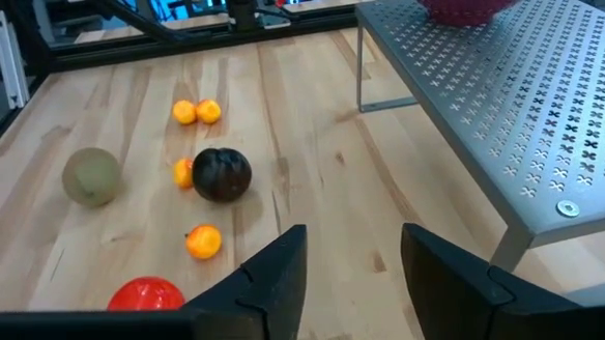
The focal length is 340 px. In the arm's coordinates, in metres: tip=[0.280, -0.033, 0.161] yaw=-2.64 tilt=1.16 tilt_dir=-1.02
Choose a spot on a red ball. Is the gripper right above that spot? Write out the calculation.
Red ball: pixel (148, 294)
Where the gripper would land: below the image
Gap right in the image ≈ -0.158 m
Gap up in the image ≈ 0.055 m
Image right, in the arm's axes = (cos(yaw), sin(yaw)) = (cos(-2.64), sin(-2.64)) = (-0.877, -0.481)
Image up, in the arm's axes = (-sin(yaw), cos(yaw)) = (0.481, -0.877)
Move = gap right · image right + gap up · image up = -0.158 · (-0.877, -0.481) + 0.055 · (0.481, -0.877) = (0.165, 0.028) m
Goal = tip + move = (0.280, -0.033) + (0.165, 0.028) = (0.445, -0.005) m
Distance to move = √(0.165² + 0.028²) = 0.167 m
Lined up (within 0.02 m)? 0.167 ≥ 0.02, so no
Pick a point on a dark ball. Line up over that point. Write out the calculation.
Dark ball: pixel (222, 167)
Where the gripper would land: below the image
Gap right in the image ≈ -0.129 m
Gap up in the image ≈ 0.183 m
Image right, in the arm's axes = (cos(yaw), sin(yaw)) = (cos(-2.64), sin(-2.64)) = (-0.877, -0.481)
Image up, in the arm's axes = (-sin(yaw), cos(yaw)) = (0.481, -0.877)
Move = gap right · image right + gap up · image up = -0.129 · (-0.877, -0.481) + 0.183 · (0.481, -0.877) = (0.201, -0.098) m
Goal = tip + move = (0.280, -0.033) + (0.201, -0.098) = (0.481, -0.131) m
Distance to move = √(0.201² + (-0.098)²) = 0.224 m
Lined up before moving (within 0.02 m)? 0.224 ≥ 0.02, so no
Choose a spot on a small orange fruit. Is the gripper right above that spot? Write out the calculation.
Small orange fruit: pixel (203, 238)
Where the gripper would land: below the image
Gap right in the image ≈ -0.140 m
Gap up in the image ≈ 0.118 m
Image right, in the arm's axes = (cos(yaw), sin(yaw)) = (cos(-2.64), sin(-2.64)) = (-0.877, -0.481)
Image up, in the arm's axes = (-sin(yaw), cos(yaw)) = (0.481, -0.877)
Move = gap right · image right + gap up · image up = -0.140 · (-0.877, -0.481) + 0.118 · (0.481, -0.877) = (0.180, -0.036) m
Goal = tip + move = (0.280, -0.033) + (0.180, -0.036) = (0.460, -0.069) m
Distance to move = √(0.180² + (-0.036)²) = 0.184 m
Lined up (within 0.02 m)? 0.184 ≥ 0.02, so no
